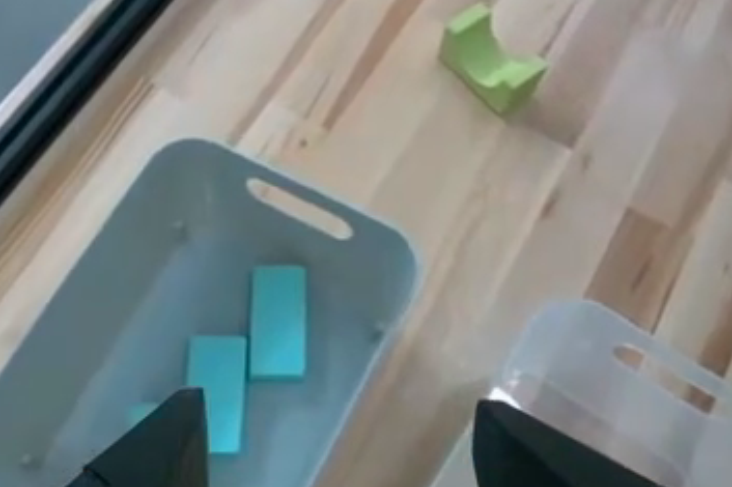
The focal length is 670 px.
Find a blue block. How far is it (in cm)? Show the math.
Pixel: (280, 278)
Edges: (277, 266), (277, 378)
Size in the image = 378 - 266 = 112 px
Physical size: about 6.1 cm
Distance = focal length * physical size / size in the image = 670 * 6.1 / 112 = 36.5 cm
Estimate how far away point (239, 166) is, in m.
0.323
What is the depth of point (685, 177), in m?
0.414
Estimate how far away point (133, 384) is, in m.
0.358
